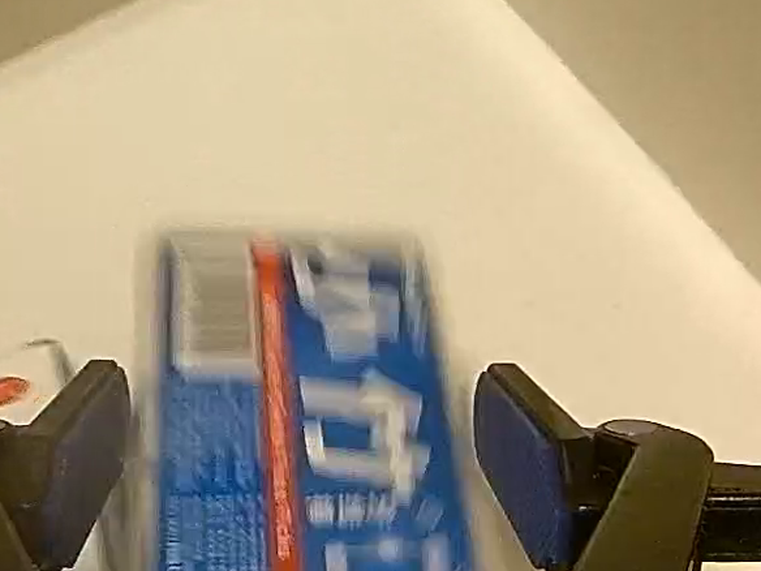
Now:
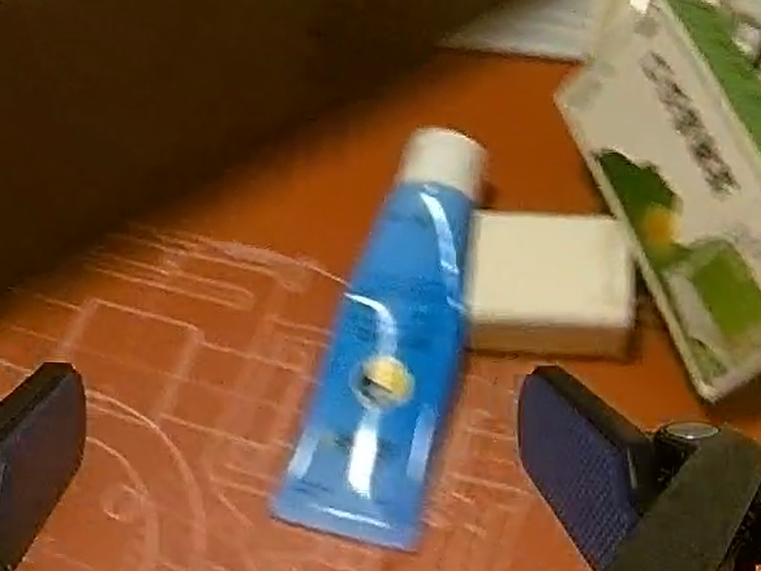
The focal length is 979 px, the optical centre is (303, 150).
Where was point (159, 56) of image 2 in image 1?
out of view
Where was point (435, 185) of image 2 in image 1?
out of view
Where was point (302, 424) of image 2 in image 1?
out of view
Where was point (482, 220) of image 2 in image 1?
out of view
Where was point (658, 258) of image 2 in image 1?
out of view
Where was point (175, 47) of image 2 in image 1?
out of view
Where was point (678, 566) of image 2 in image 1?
on the gripper
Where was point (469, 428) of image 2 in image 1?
out of view
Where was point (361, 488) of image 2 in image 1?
out of view
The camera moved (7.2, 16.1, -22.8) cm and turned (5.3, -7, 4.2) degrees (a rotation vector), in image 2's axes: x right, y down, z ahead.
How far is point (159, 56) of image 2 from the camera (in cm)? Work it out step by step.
Match in image 1: out of view, so can't triangulate
Estimated depth ≈ 32.4 cm
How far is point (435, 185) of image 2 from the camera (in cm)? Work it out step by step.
Match in image 1: out of view, so can't triangulate
Estimated depth ≈ 32.1 cm
